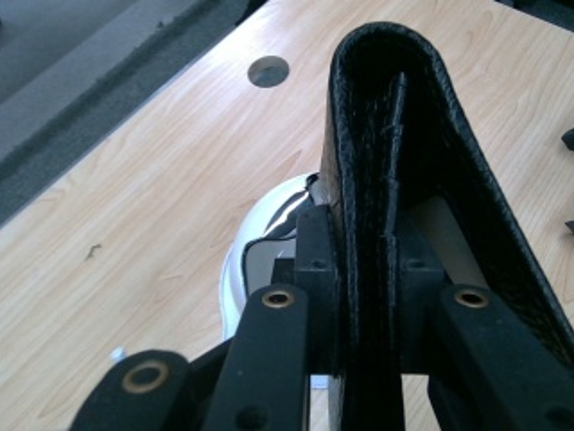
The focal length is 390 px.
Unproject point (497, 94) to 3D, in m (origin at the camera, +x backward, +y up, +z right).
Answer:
(-0.400, 0.129, 0.225)

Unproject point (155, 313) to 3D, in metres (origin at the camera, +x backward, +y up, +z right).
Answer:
(-0.353, -0.087, -0.116)

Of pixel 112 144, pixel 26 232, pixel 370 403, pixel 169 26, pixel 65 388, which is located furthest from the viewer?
pixel 169 26

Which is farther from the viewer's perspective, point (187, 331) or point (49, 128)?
point (49, 128)

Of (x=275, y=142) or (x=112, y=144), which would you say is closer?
(x=275, y=142)

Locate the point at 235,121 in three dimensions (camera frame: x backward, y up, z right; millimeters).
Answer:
(-430, 103, -55)

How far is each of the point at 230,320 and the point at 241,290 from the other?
0.095 metres

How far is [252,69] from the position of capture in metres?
0.460

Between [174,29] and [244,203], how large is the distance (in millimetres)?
1223

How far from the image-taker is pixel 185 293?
1.169ft

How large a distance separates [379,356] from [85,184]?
1.377 ft

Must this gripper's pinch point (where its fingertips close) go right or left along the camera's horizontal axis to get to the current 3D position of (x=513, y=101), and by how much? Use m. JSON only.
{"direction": "right", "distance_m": 0.222}

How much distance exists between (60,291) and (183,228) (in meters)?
0.126

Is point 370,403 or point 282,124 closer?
point 370,403

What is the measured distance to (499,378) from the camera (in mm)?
52

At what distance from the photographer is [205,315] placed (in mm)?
346

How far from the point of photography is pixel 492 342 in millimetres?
59

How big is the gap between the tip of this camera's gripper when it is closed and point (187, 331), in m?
0.267

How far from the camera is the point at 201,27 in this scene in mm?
1363

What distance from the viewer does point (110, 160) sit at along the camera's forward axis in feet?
1.415

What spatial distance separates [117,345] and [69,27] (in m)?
1.477

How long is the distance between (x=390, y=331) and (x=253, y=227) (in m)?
0.176

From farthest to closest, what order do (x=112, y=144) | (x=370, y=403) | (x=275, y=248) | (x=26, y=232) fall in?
(x=112, y=144), (x=26, y=232), (x=275, y=248), (x=370, y=403)

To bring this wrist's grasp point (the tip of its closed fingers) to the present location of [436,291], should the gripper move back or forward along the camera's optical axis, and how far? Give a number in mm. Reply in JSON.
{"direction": "back", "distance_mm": 37}

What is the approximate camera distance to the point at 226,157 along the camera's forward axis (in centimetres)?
41.2

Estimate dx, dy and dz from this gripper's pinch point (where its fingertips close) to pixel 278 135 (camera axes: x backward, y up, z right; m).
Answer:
(-0.301, 0.092, -0.025)

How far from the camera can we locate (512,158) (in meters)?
0.366
